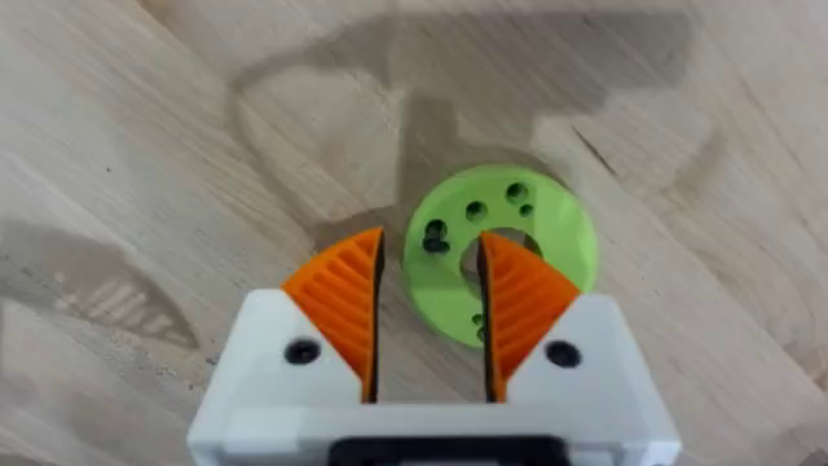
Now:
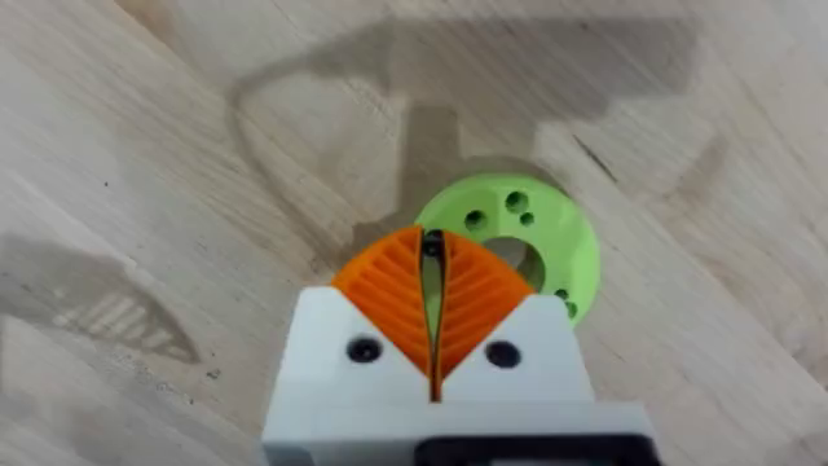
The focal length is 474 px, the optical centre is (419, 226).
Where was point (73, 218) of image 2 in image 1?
[74, 203]
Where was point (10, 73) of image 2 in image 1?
[12, 56]
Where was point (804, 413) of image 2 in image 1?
[792, 405]
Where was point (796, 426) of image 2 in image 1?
[784, 418]
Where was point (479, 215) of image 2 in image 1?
[479, 206]
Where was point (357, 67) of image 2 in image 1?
[360, 57]
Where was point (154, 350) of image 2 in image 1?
[154, 335]
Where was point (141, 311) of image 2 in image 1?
[141, 296]
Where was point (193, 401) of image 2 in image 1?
[192, 387]
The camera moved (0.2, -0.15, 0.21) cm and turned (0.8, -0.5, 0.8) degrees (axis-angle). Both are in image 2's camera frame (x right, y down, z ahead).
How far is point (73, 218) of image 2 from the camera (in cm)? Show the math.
Same point in image 1: (74, 203)
Lens distortion: small
Without the rotation = (74, 203) rotated by (-0.8, 0.5, -0.8) degrees = (80, 215)
Parallax in x = 80 - 73 = 7 px, too small to triangulate
Estimated depth ≈ 22.3 cm
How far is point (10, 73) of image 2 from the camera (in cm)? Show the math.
Same point in image 1: (12, 56)
Lens distortion: small
Without the rotation = (12, 56) rotated by (-0.8, 0.5, -0.8) degrees = (19, 70)
Parallax in x = 19 - 10 = 9 px, too small to triangulate
Estimated depth ≈ 20.5 cm
